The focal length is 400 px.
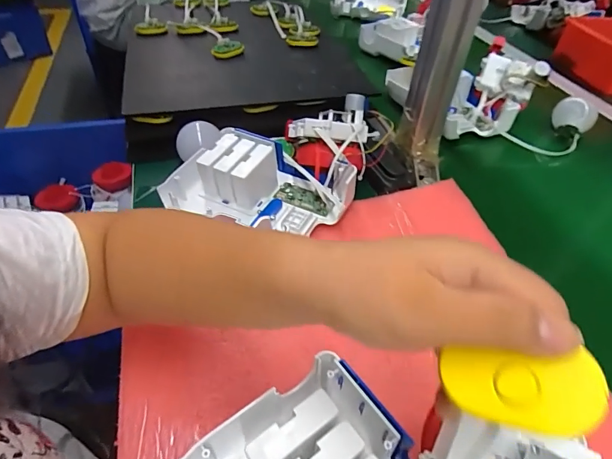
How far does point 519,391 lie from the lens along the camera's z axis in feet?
0.482

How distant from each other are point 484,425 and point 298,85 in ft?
1.618

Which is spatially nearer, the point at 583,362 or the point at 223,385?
the point at 583,362

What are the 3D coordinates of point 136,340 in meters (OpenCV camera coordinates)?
(-0.146, 0.096, 0.347)

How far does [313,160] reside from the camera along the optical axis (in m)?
0.481

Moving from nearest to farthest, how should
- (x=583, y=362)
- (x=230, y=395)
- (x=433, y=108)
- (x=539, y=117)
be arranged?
(x=583, y=362)
(x=230, y=395)
(x=433, y=108)
(x=539, y=117)

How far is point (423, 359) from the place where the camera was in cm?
33.2

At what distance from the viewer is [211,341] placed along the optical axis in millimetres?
350

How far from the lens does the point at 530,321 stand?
0.469ft

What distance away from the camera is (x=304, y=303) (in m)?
0.195

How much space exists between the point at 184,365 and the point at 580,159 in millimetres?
710

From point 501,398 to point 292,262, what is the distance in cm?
10.3

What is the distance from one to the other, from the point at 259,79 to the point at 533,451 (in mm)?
560

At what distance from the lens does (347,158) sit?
1.502 feet

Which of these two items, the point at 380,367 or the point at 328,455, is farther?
the point at 380,367

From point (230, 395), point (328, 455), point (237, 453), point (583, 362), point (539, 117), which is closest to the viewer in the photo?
point (583, 362)

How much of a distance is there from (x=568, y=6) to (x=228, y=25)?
781 millimetres

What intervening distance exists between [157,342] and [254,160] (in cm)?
21.3

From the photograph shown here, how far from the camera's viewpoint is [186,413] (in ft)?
1.003

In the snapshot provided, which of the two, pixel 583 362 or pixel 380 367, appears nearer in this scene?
pixel 583 362

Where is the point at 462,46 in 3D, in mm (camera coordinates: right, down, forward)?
(177, -207, 456)

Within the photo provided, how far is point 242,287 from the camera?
0.705ft

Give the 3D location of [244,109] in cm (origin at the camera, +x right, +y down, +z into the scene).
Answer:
(-8.7, -17.1, 57.5)
